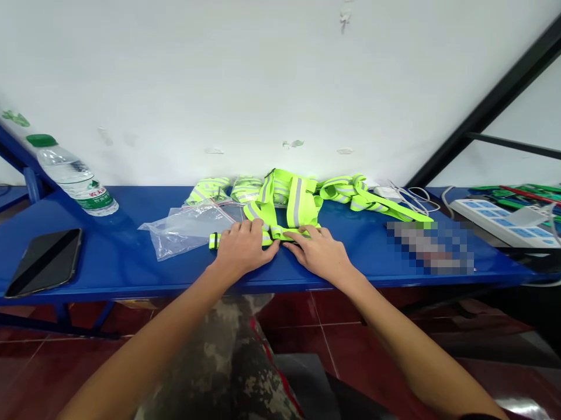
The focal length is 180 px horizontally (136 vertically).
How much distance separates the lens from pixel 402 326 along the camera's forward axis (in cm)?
27.1

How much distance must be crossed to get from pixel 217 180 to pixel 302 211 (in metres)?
0.266

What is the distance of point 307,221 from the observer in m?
0.423

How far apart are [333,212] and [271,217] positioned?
226 mm

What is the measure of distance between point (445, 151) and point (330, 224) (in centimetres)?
41.4

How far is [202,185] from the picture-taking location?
0.469 metres

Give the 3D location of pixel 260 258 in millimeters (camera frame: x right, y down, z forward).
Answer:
(-35, 110, 313)

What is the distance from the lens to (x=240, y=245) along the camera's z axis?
0.305 meters

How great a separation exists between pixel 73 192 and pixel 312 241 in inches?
19.21

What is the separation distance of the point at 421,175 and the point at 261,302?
71.0 cm

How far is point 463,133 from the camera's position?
54.3 centimetres

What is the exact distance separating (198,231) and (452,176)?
87.4 cm

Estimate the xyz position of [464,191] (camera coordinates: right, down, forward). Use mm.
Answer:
(651, -86, 741)

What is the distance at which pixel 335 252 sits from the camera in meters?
0.327

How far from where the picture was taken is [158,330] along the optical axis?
213 millimetres

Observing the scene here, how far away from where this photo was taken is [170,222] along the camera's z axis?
1.283 feet

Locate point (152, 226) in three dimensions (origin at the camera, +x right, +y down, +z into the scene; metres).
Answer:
(-0.259, 0.044, 0.342)

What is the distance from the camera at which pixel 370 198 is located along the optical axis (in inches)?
20.62
